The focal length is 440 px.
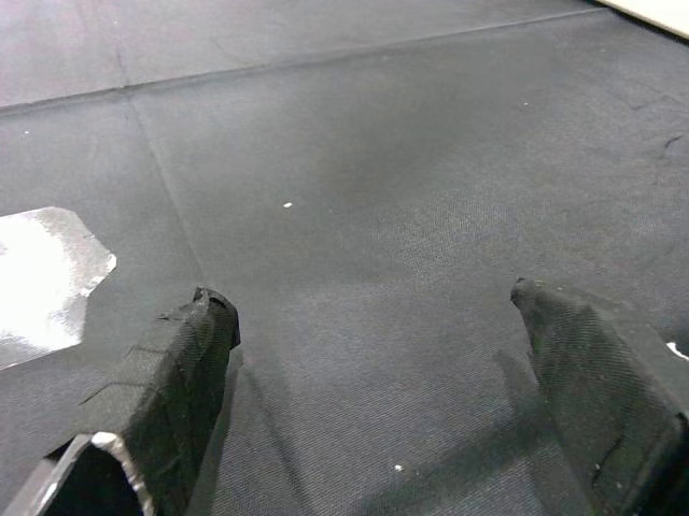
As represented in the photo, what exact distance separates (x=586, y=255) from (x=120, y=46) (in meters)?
0.26

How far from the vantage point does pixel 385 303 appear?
0.14m

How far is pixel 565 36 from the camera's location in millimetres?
272

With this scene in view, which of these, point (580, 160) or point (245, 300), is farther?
point (580, 160)

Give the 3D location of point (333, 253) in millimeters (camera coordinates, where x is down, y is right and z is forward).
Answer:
(-3, -6, 147)

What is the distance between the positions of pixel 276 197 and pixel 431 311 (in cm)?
7.3

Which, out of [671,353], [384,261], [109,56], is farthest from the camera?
[109,56]

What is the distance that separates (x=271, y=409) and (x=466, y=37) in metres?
0.25

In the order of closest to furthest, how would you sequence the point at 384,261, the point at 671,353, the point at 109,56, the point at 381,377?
the point at 671,353
the point at 381,377
the point at 384,261
the point at 109,56

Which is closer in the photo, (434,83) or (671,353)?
(671,353)

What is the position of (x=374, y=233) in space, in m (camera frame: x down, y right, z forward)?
(-0.010, 0.009, 0.154)

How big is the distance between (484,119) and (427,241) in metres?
0.09

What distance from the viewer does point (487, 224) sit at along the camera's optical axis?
16.0 centimetres

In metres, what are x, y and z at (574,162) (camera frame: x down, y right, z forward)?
(-0.043, 0.097, 0.187)

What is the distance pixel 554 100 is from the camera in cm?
22.1

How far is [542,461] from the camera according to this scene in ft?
0.35

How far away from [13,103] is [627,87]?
0.30m

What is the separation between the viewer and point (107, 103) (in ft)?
0.66

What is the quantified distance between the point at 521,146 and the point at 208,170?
0.14 m

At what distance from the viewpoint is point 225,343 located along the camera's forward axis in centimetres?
9.8

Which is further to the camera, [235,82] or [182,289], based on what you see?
[235,82]

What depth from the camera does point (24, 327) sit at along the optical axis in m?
0.12

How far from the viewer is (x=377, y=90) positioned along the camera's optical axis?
0.22 meters
